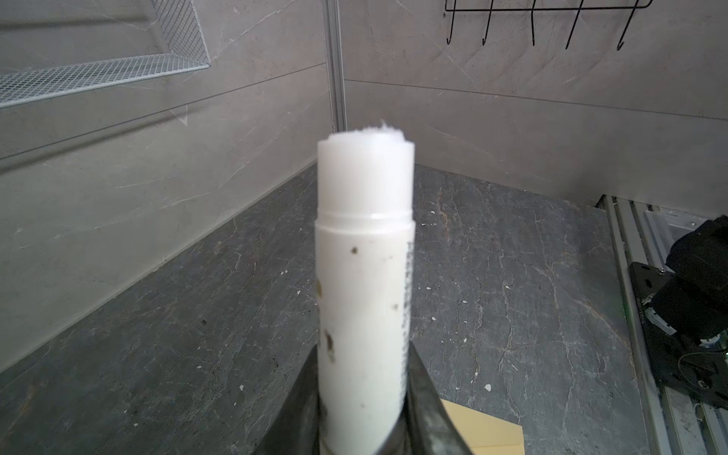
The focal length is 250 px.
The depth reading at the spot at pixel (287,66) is 25 inches.
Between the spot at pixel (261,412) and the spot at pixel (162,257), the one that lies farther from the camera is the spot at pixel (162,257).
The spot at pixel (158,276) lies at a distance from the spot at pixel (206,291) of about 4 inches.
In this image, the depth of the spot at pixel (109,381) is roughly 13 inches.
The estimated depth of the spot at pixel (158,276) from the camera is 18 inches.
